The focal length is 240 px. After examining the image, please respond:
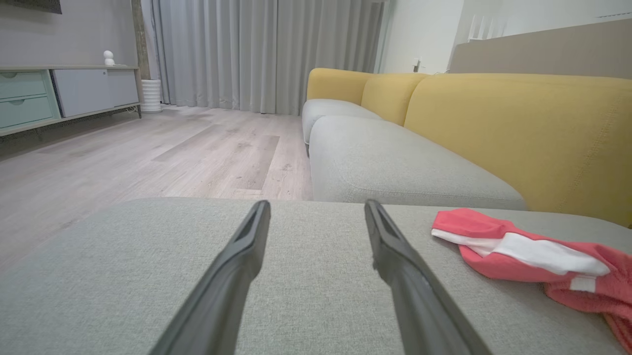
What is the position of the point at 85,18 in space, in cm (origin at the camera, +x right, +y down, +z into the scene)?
(-201.6, -149.1, 197.2)

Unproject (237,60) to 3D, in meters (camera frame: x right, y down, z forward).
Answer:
(-1.057, -1.741, 3.247)

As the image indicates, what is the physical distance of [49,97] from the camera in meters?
1.458

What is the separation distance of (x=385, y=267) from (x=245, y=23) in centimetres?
380.7

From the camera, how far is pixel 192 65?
10.578ft

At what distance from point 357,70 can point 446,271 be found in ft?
11.836

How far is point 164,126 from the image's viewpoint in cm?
222.5

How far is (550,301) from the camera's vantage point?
246mm

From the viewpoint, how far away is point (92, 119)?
7.316ft

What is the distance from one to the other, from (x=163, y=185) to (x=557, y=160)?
152.9 cm

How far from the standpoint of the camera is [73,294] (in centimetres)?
21.6

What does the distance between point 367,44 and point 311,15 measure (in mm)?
826

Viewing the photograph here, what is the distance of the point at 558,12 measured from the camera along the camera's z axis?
3.507 ft

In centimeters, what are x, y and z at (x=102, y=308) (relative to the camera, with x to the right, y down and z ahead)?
(-18.8, 10.6, 20.4)

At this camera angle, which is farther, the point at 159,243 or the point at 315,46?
the point at 315,46

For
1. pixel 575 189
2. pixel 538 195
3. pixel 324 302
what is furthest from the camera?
pixel 538 195

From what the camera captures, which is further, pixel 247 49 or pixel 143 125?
pixel 247 49

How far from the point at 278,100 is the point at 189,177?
2490 millimetres

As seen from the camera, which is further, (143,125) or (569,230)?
(143,125)

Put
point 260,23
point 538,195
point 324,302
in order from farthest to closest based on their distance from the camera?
point 260,23 > point 538,195 > point 324,302

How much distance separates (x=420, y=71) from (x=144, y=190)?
86.13 inches

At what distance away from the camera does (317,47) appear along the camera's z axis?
3242mm

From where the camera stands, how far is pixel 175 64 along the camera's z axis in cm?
318.7
